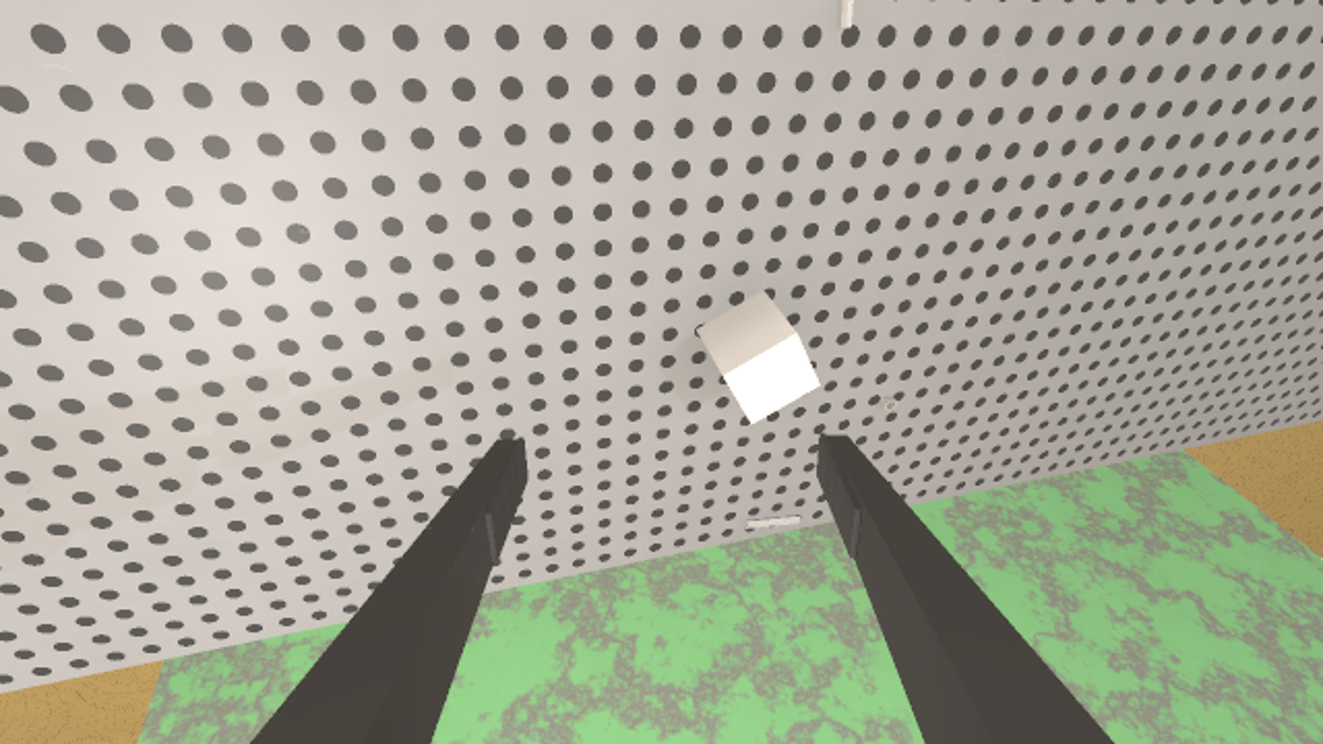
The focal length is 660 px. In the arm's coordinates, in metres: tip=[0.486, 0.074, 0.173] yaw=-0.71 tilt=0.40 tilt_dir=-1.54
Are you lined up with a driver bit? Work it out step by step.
Driver bit: at (772, 521)
Where the gripper would land: (567, 203)
Offset right in the picture ≈ 0.128 m
Offset up in the picture ≈ -0.278 m
Picture right, in the arm's axes = (cos(yaw), sin(yaw)) = (cos(-0.71), sin(-0.71)) = (0.758, -0.652)
Picture up, in the arm's axes = (-sin(yaw), cos(yaw)) = (0.652, 0.758)
Move = offset right · picture right + offset up · picture up = 0.128 · (0.758, -0.652) + (-0.278) · (0.652, 0.758) = (-0.084, -0.294) m
Target = tip + move = (0.486, 0.074) + (-0.084, -0.294) = (0.402, -0.220) m
Length of the move = √((-0.084)² + (-0.294)²) = 0.306 m
Lined up (within 0.02 m)? 0.306 ≥ 0.02, so no
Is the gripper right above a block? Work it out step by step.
Block: at (759, 356)
Where the gripper would land: (567, 203)
Offset right in the picture ≈ 0.086 m
Offset up in the picture ≈ -0.078 m
Picture right, in the arm's axes = (cos(yaw), sin(yaw)) = (cos(-0.71), sin(-0.71)) = (0.758, -0.652)
Picture up, in the arm's axes = (-sin(yaw), cos(yaw)) = (0.652, 0.758)
Move = offset right · picture right + offset up · picture up = 0.086 · (0.758, -0.652) + (-0.078) · (0.652, 0.758) = (0.014, -0.115) m
Target = tip + move = (0.486, 0.074) + (0.014, -0.115) = (0.500, -0.041) m
Length of the move = √(0.014² + (-0.115)²) = 0.116 m
Lined up (within 0.02 m)? 0.116 ≥ 0.02, so no
